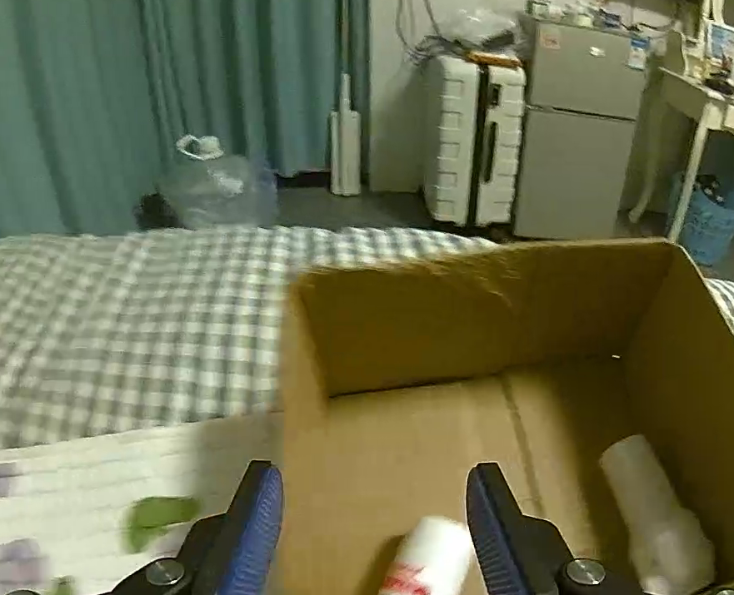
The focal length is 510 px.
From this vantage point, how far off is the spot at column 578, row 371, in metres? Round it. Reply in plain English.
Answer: Measured from the camera, the spot at column 578, row 371 is 0.32 metres away.
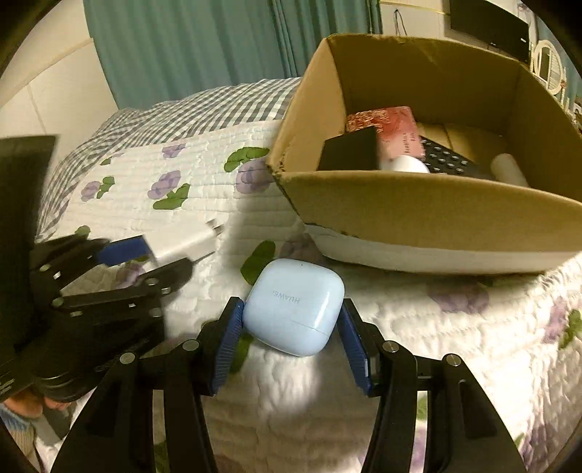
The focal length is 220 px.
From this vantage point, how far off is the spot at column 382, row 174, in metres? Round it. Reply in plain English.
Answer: Measured from the camera, the spot at column 382, row 174 is 0.07 metres away.
